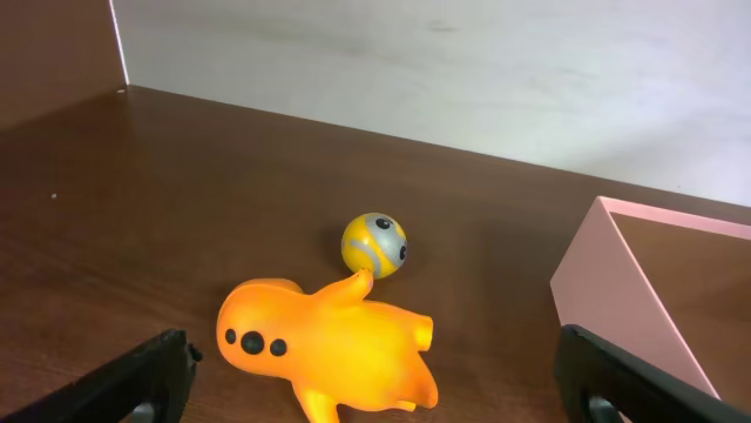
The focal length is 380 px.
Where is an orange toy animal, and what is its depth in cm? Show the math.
Position in the image: (332, 341)
Edges: (224, 357), (430, 339)
Size in pixels = √((430 − 224)² + (357 − 339)²) = 207 px
Physical size ≈ 12.3 cm
Depth = focal length × physical size / size in pixels = 380 × 12.3 / 207 = 22.6 cm
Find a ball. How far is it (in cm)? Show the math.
Position in the image: (373, 240)
Edges: (342, 245), (406, 245)
Size in pixels = 406 − 342 = 64 px
Physical size ≈ 5.4 cm
Depth = focal length × physical size / size in pixels = 380 × 5.4 / 64 = 32.1 cm
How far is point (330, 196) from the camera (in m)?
0.44
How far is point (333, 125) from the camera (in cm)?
62.1
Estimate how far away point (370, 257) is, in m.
0.31
